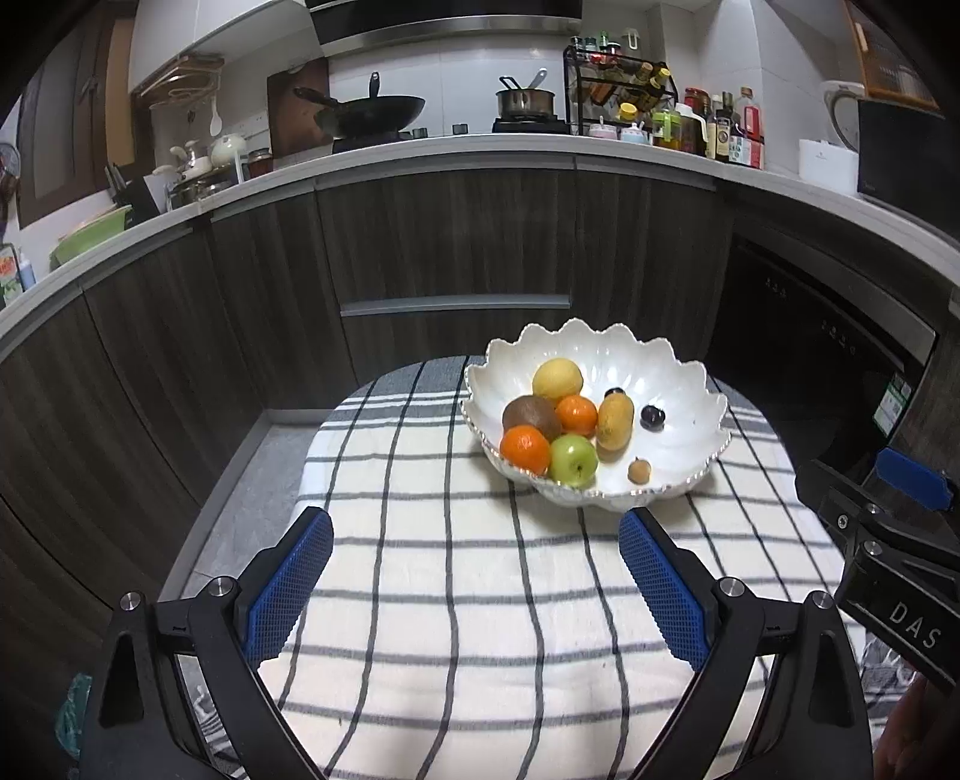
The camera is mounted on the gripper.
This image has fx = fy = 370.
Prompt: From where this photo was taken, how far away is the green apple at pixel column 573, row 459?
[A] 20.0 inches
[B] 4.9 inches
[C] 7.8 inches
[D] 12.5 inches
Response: D

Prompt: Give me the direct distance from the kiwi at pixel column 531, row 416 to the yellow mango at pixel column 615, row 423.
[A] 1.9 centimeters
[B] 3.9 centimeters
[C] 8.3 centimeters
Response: C

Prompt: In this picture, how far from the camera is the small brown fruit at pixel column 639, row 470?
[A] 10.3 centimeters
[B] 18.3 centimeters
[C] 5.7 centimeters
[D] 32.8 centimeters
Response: D

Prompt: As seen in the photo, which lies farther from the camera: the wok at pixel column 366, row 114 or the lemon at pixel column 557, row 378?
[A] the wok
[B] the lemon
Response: A

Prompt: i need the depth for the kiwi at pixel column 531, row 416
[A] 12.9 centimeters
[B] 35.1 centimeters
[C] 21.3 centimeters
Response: B

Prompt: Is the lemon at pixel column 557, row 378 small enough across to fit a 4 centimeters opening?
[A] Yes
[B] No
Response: B

